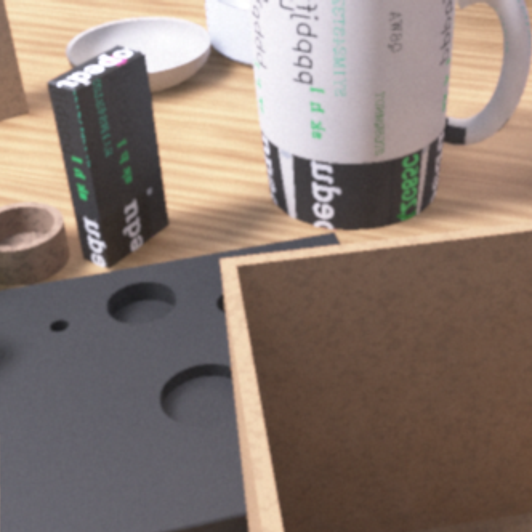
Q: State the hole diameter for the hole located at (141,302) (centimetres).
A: 2.2 cm.
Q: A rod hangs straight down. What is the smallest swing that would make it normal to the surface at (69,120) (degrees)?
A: 90°.
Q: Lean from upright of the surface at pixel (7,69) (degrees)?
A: 0°.
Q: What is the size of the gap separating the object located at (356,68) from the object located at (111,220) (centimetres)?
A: 3.7 cm.
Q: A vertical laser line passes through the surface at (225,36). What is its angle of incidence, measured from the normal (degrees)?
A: 90°.
